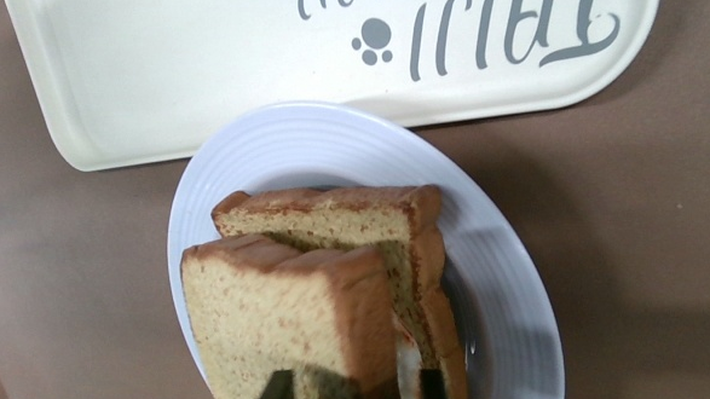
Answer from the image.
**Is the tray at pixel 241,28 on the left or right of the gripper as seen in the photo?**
Left

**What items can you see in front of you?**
Bread slices, an oval plate, a white tray

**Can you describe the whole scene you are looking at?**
Slices of bread with brown crusts rest on a pale oval plate, one leaning over another. Beyond the plate is a white tray with grey lettering and a paw print, and both sit on a brown surface. Two dark, blurry tips, likely your gripper's, show at the bottom edge of the view.

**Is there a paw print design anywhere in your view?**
Yes, there is a grey paw print on the white tray.

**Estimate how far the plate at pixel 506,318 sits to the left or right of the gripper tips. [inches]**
Right by 2.2 inches

